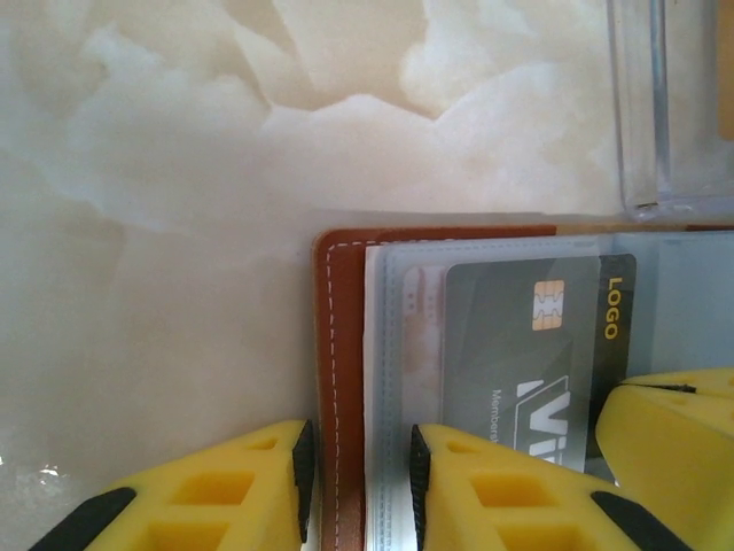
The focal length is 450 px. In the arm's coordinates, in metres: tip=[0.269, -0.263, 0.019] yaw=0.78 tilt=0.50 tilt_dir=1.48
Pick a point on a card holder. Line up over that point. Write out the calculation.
Card holder: at (342, 380)
Spot straight below the gripper: (363, 444)
Error right in the image ≈ -0.005 m
Error up in the image ≈ 0.015 m
Image right, in the arm's axes = (cos(yaw), sin(yaw)) = (cos(0.78), sin(0.78)) = (0.711, 0.703)
Image up, in the arm's axes = (-sin(yaw), cos(yaw)) = (-0.703, 0.711)
Move = error right × image right + error up × image up = -0.005 × (0.711, 0.703) + 0.015 × (-0.703, 0.711) = (-0.014, 0.007) m
Target = tip + move = (0.269, -0.263) + (-0.014, 0.007) = (0.255, -0.256) m
Distance to move = √((-0.014)² + 0.007²) = 0.016 m
Already lined up (within 0.02 m)? 0.016 < 0.02, so yes
